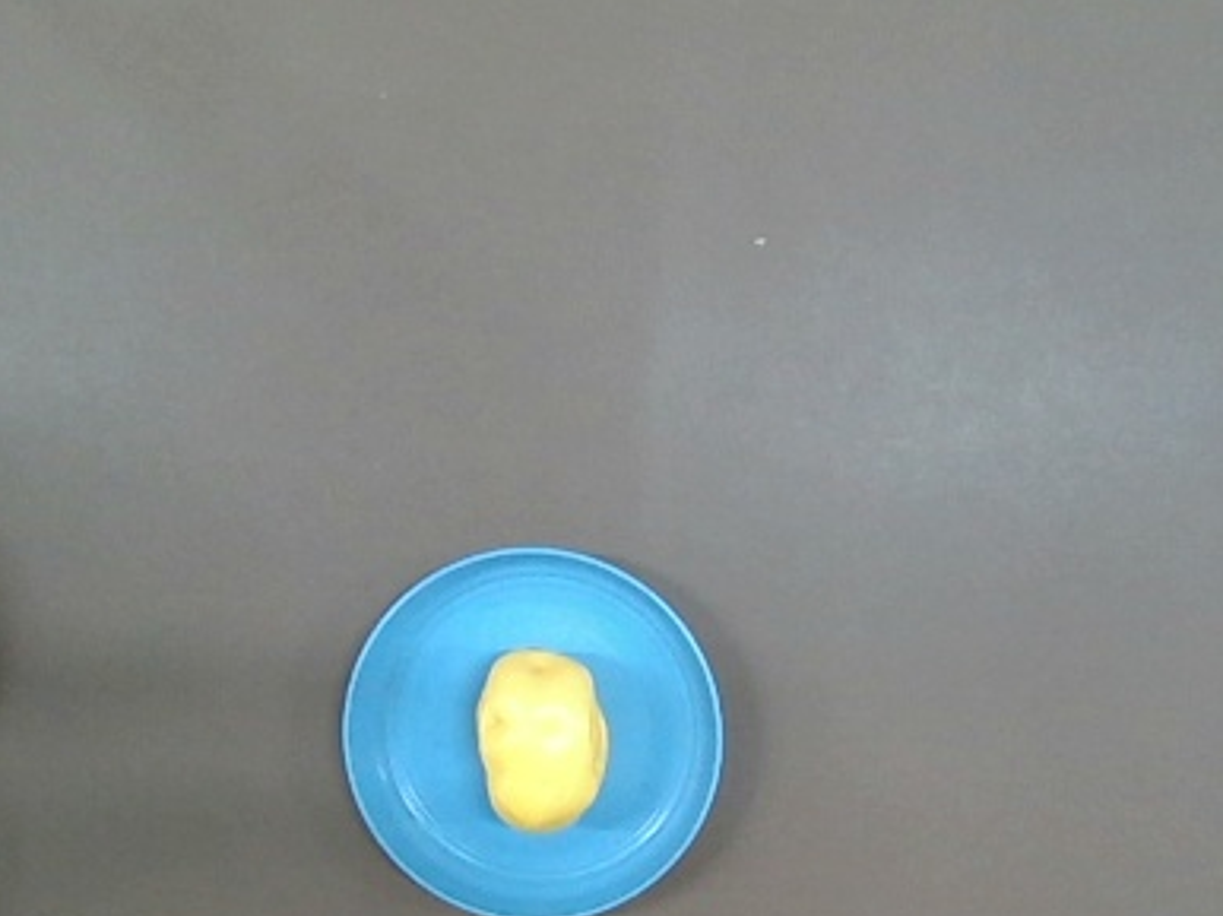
<question>Can you estimate how wide the potato actually is? A rough figure will do. Tell me briefly.</question>
<answer>It's about 63mm across.</answer>
<question>How long is the potato, as best you can tell? A rough figure will do. Tell me briefly.</question>
<answer>around 91mm</answer>
<question>Estimate the distance that separates the plate seen at (419, 749) and the potato seen at (543, 740). A rough figure will do. Tell me briefly.</question>
<answer>Roughly 90mm.</answer>
